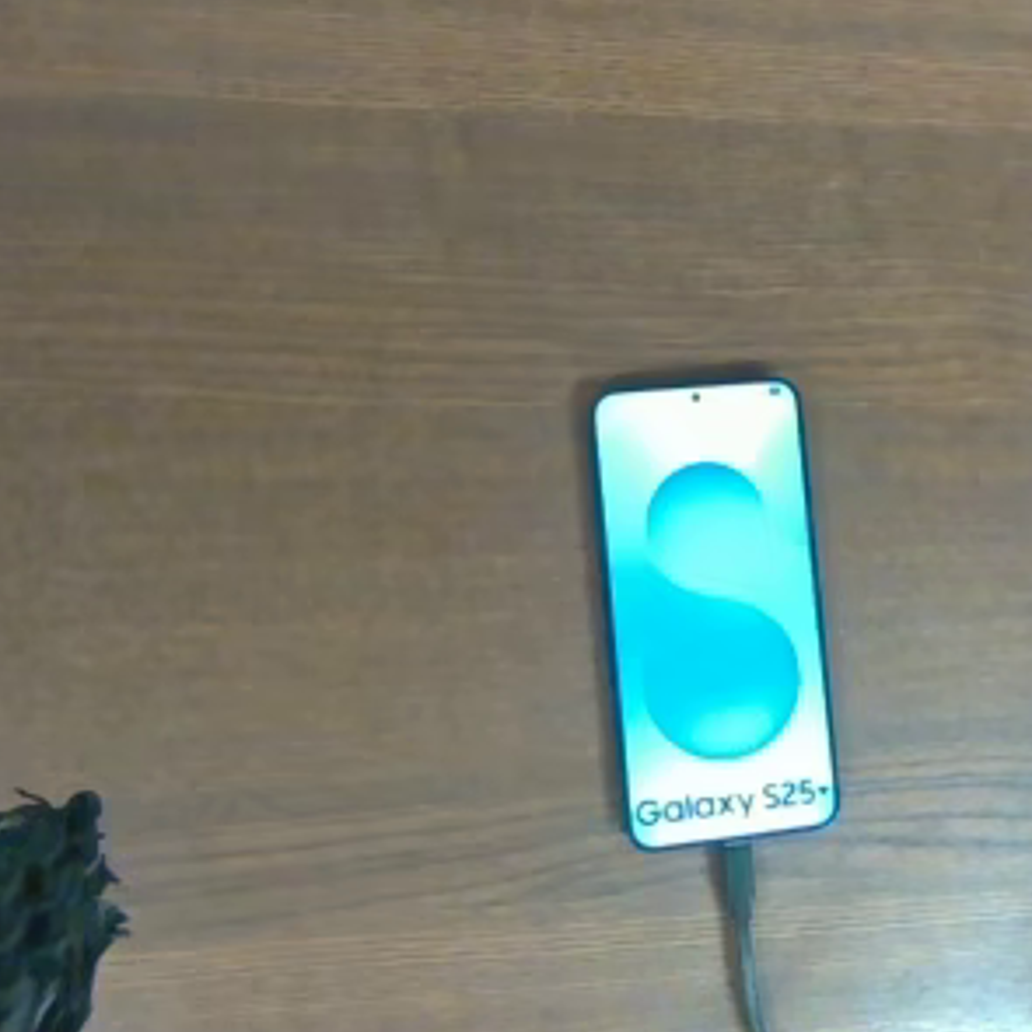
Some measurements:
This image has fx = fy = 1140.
Judging from the image, the smartphone is about 15.7 centimeters long.
The true width of the smartphone is 7.4 centimeters.
